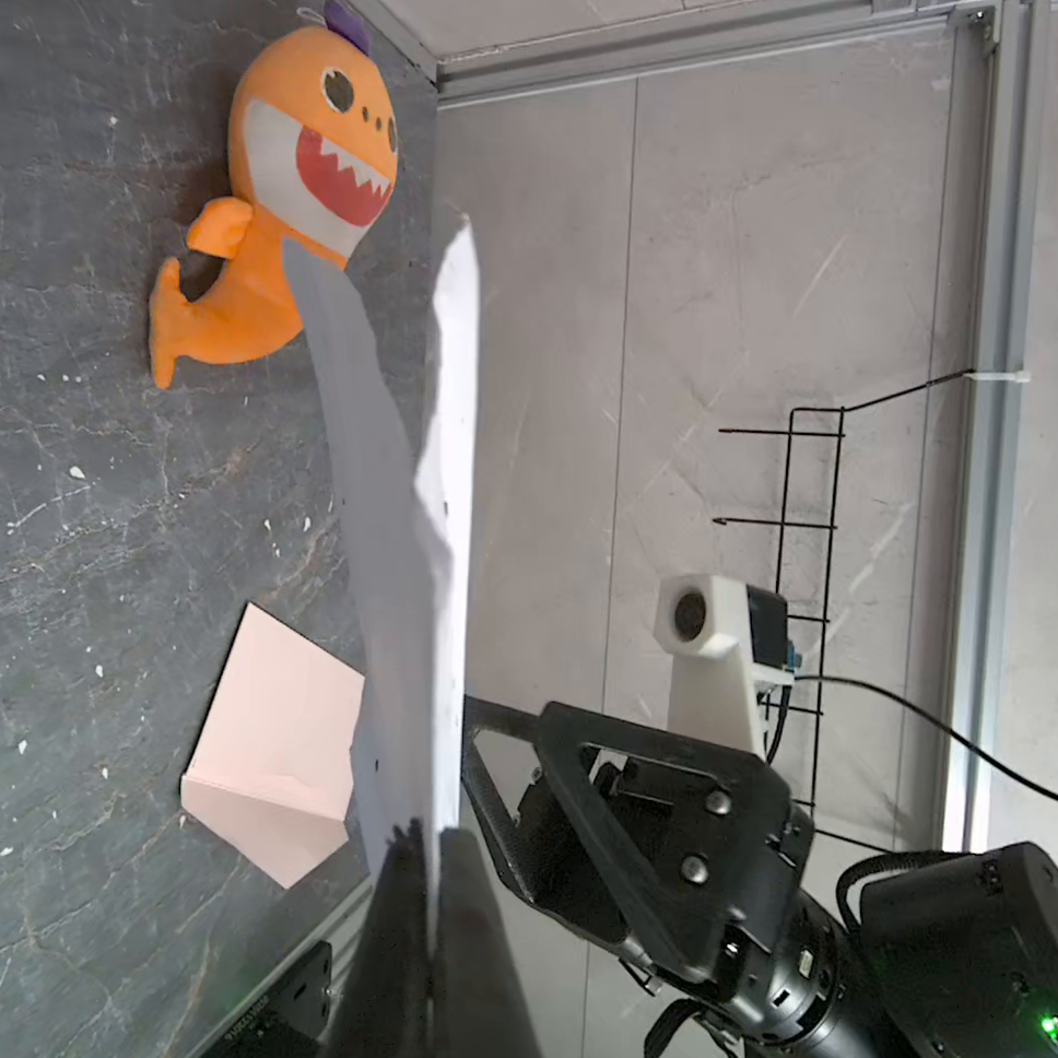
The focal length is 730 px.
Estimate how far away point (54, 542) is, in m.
0.38
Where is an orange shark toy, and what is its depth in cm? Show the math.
Position in the image: (313, 120)
Endpoints: (219, 363), (363, 25)
Apparent size = √((363 − 219)² + (363 − 25)²) = 367 px
True size ≈ 21.9 cm
Distance = focal length × true size ÷ apparent size = 730 × 21.9 ÷ 367 = 43.6 cm
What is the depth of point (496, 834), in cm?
26.1
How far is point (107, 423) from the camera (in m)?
0.40
